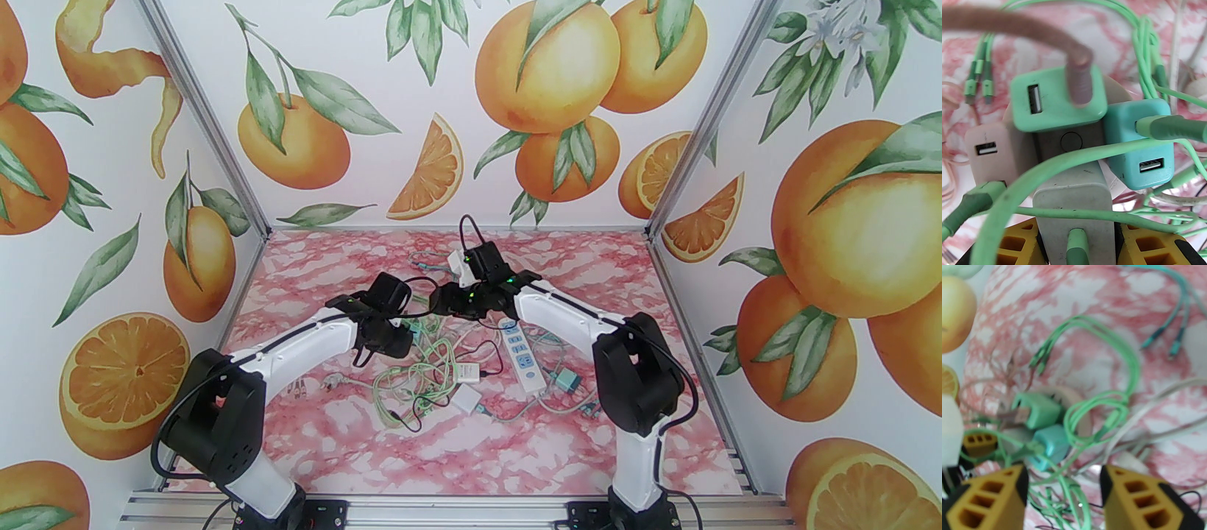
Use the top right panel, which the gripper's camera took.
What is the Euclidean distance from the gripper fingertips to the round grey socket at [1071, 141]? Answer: About 4.4 cm straight-line.
